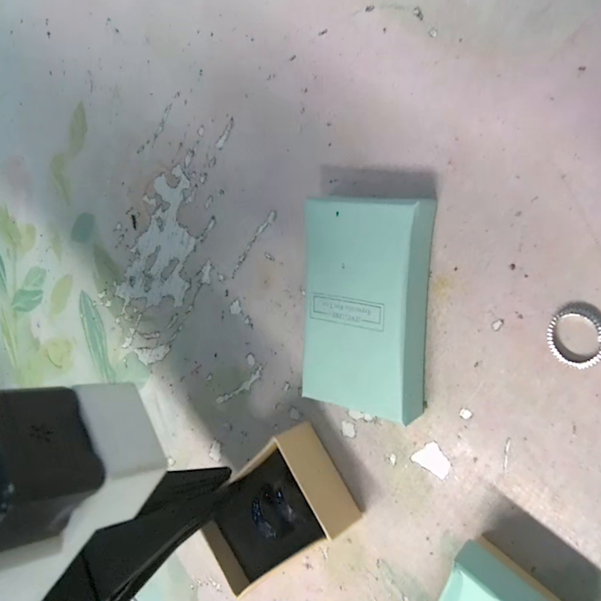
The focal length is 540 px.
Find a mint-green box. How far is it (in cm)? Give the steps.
Pixel: (365, 238)
Endpoints: (364, 412), (370, 199)
Span in the image = sqrt((370 - 364)^2 + (412 - 199)^2) = 213 px
Physical span ≈ 7.8 cm
Distance = focal length * physical span / span in the image = 540 * 7.8 / 213 = 19.8 cm
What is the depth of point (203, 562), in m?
0.316
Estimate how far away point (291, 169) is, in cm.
24.1
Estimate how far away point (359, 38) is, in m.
0.213
